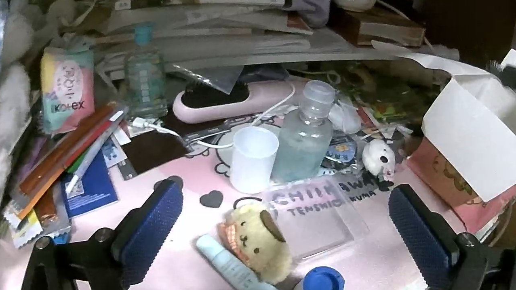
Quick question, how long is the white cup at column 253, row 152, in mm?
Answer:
63mm.
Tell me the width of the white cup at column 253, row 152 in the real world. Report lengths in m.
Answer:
0.036m.
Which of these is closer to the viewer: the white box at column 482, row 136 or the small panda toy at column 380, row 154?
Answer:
The white box.
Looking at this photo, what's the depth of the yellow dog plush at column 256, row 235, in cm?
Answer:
16.4cm.
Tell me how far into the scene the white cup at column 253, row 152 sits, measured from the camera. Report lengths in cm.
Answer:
20.1cm.
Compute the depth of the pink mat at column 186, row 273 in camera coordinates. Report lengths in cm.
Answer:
14.5cm.
